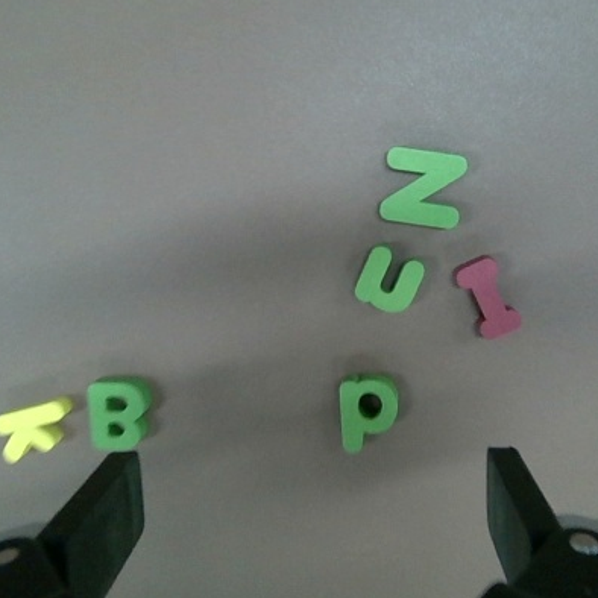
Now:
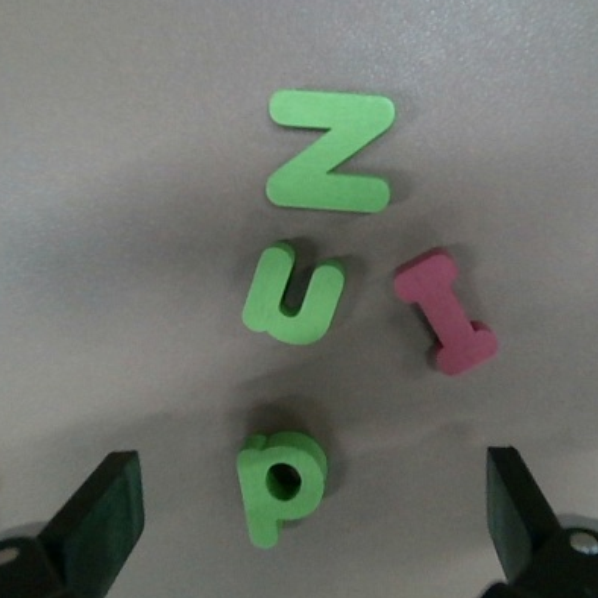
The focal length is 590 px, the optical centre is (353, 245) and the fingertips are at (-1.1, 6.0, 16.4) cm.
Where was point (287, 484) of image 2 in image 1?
[370, 410]
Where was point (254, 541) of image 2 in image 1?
[346, 447]
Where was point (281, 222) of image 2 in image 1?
[386, 230]
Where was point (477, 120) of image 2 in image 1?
[518, 174]
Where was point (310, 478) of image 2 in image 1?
[388, 405]
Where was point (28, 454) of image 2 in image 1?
[190, 379]
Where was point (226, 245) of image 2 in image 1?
[347, 243]
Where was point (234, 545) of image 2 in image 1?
[329, 451]
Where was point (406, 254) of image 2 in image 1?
[465, 257]
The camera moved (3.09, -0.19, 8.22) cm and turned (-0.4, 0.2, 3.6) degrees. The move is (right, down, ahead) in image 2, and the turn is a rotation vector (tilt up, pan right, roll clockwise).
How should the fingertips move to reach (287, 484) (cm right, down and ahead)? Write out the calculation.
Match in image 1: (370, 410)
Lens distortion: small
Corrected for the turn = (370, 410) rotated by (0.4, -0.2, -3.6) degrees = (378, 404)
Disparity in x = 378 - 287 = 91 px
Pixels from centre = 378 - 353 = 25 px
Depth = (focal length · move right - pixels from centre · move ahead) / disparity = (590 · 3.09 - 25 · 8.22) / 91 = (1823.1 - 205.5) / 91 = 1617.6 / 91 = 17.8 cm
Right of the camera = (x - centre x) · depth / focal length = (287 - 353) · 17.8 / 590 = -2.0 cm
Down from the camera = (y - centre y) · depth / focal length = (484 - 245) · 17.8 / 590 = 7.2 cm
Offset = (right, down, depth) - fingertips = (-2.0, 7.2, 17.8) - (-1.1, 6.0, 16.4) = (-0.9, 1.2, 1.4) cm
Between the fingers? maybe
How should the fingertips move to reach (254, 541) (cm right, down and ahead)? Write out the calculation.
Match in image 1: (346, 447)
Lens distortion: small
Corrected for the turn = (346, 447) rotated by (0.4, -0.2, -3.6) degrees = (356, 443)
Disparity in x = 356 - 254 = 102 px
Pixels from centre = 356 - 353 = 3 px
Depth = (focal length · move right - pixels from centre · move ahead) / disparity = (590 · 3.09 - 3 · 8.22) / 102 = (1823.1 - 24.66) / 102 = 1798.44 / 102 = 17.6 cm
Right of the camera = (x - centre x) · depth / focal length = (254 - 353) · 17.6 / 590 = -3.0 cm
Down from the camera = (y - centre y) · depth / focal length = (541 - 245) · 17.6 / 590 = 8.8 cm
Offset = (right, down, depth) - fingertips = (-3.0, 8.8, 17.6) - (-1.1, 6.0, 16.4) = (-1.9, 2.8, 1.2) cm
Between the fingers? no
